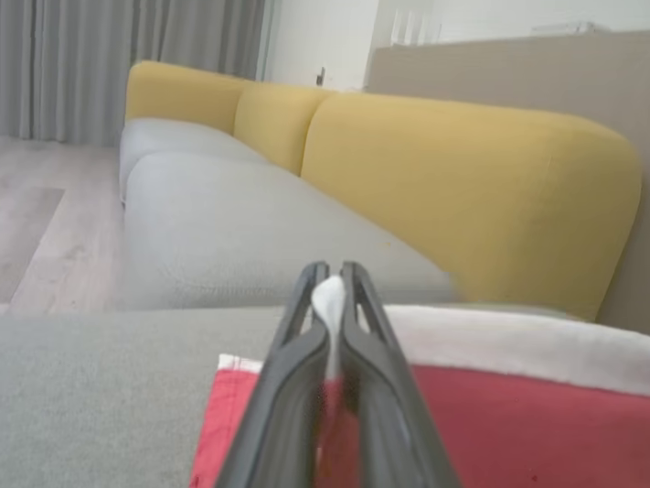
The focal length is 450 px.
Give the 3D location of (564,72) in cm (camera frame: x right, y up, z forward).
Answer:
(58.9, 42.1, 107.0)

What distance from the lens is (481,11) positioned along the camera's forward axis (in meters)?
1.723

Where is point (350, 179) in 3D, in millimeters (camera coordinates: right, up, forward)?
(81, 199, 1379)

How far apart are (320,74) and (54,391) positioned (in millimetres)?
2375

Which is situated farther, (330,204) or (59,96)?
(59,96)

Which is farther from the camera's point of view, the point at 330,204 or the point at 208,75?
the point at 208,75

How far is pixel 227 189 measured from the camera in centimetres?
108.3

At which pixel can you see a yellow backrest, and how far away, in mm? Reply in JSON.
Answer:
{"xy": [478, 185], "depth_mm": 886}

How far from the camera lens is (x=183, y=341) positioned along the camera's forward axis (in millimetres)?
401

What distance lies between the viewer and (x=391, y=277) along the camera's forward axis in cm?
77.6

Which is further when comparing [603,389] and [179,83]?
[179,83]

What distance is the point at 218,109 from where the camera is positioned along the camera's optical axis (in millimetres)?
2756

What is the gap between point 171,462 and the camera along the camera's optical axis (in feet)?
0.883

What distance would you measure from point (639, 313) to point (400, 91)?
118.5 cm

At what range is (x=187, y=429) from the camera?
0.972 feet

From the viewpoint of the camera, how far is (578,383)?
14.5 cm

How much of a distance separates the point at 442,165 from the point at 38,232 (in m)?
1.418

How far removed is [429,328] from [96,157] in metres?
3.345
